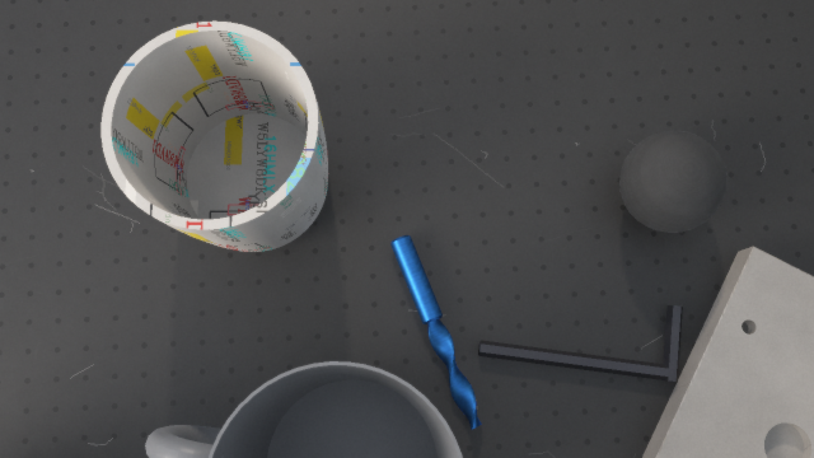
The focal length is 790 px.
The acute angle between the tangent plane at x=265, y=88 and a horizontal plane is 86 deg.
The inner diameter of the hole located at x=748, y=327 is 0.2 in.
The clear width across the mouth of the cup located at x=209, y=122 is 2.5 in.
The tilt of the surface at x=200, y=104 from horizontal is 86 deg.
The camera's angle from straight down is 10 deg.
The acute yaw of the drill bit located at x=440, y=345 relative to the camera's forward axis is 22 deg.
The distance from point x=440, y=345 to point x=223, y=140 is 4.8 in.
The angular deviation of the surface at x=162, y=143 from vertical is 4 deg.
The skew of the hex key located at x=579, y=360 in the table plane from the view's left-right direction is 7 deg.
